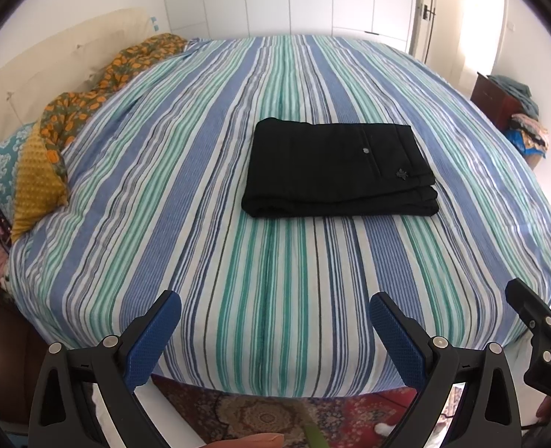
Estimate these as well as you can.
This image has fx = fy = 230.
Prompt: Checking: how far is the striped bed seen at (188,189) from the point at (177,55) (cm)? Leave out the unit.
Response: 100.1

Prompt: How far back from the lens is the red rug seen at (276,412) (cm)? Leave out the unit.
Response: 49.7

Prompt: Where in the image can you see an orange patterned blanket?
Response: (103,82)

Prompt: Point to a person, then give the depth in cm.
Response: Person not found

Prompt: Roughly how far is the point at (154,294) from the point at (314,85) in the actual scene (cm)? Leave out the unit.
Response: 63.9

